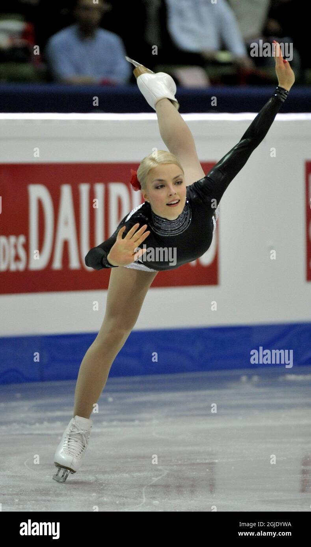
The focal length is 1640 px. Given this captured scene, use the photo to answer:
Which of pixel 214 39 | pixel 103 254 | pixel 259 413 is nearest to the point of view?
pixel 103 254

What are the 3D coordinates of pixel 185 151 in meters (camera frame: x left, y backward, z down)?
(-0.14, -7.47, -0.56)

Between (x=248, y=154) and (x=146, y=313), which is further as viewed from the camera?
(x=146, y=313)

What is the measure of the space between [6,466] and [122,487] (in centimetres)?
83

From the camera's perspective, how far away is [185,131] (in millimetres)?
7437

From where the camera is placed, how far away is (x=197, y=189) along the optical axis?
23.5ft

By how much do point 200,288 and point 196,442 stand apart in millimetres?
3365

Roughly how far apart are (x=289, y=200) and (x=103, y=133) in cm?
166

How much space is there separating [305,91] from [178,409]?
3.34 m

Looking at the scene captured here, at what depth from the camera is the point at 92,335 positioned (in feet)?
37.2

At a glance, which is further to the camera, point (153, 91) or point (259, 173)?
point (259, 173)

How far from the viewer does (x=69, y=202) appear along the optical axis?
1123 centimetres

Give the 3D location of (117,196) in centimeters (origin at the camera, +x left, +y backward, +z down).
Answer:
(26, -1145, -54)

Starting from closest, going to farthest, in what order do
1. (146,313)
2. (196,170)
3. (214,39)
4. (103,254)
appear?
(103,254), (196,170), (146,313), (214,39)

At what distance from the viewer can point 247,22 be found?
14.5 meters

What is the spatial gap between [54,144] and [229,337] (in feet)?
6.53

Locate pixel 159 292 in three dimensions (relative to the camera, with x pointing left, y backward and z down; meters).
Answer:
(-0.03, -11.61, 0.14)

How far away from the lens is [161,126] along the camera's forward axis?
7.51m

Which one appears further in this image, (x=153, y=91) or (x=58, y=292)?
(x=58, y=292)

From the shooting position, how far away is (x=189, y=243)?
6980mm

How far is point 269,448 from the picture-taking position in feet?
27.0

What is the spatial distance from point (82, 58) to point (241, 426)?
14.1 feet

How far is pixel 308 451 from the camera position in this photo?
8.09 metres
